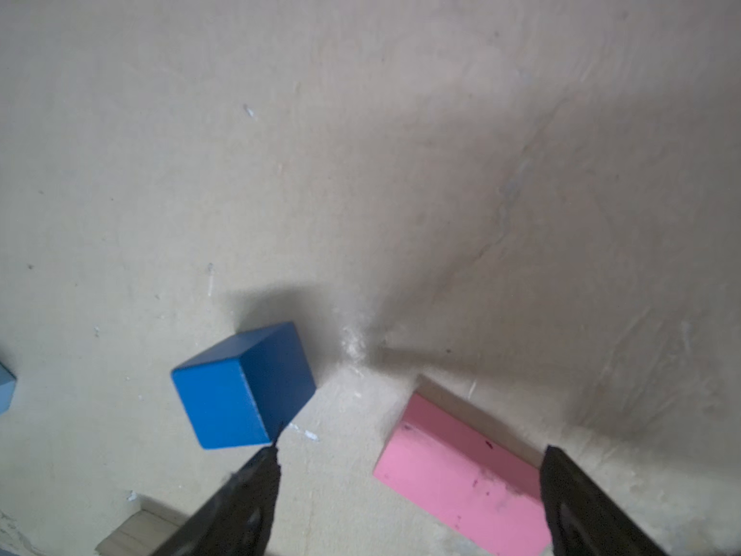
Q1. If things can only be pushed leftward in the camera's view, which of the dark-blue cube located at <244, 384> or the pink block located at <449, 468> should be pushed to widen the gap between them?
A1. the dark-blue cube

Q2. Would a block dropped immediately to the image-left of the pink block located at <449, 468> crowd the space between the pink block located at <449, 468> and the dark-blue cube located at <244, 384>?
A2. yes

